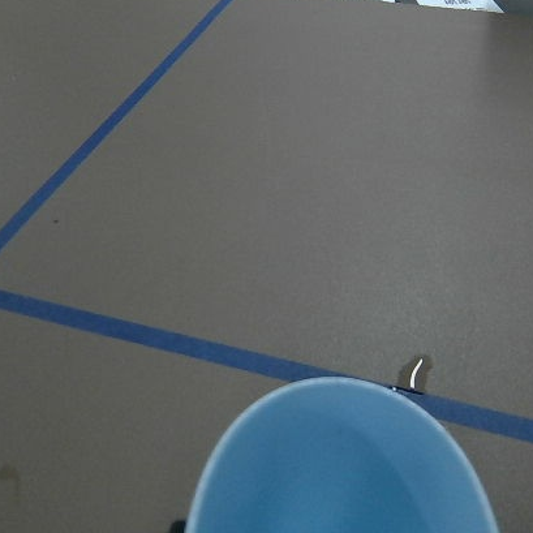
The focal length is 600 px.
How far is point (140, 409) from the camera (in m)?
0.241
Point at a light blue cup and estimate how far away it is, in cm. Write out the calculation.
Location: (329, 455)
Endpoints: (211, 455), (464, 455)
Apparent size = 464 - 211 = 253 px
Real size ≈ 6.5 cm
Depth = focal length · real size / apparent size = 600 · 6.5 / 253 = 15.4 cm
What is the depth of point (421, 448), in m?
0.161
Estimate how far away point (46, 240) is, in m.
0.316
